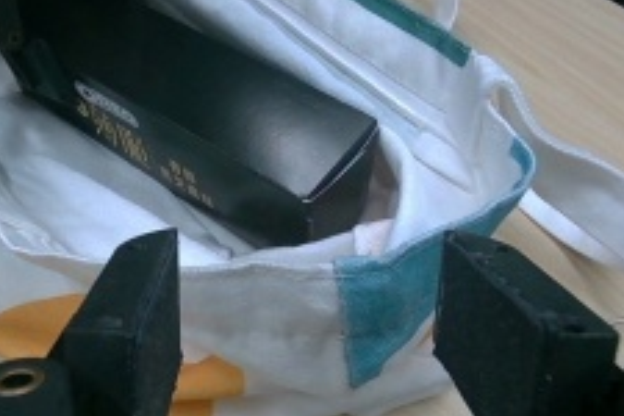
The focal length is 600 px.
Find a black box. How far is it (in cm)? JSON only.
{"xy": [248, 140], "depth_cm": 22.8}
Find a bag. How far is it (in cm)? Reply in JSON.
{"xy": [284, 325], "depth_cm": 15.0}
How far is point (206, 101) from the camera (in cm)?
24.0
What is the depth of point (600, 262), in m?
0.275
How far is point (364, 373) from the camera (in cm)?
15.2
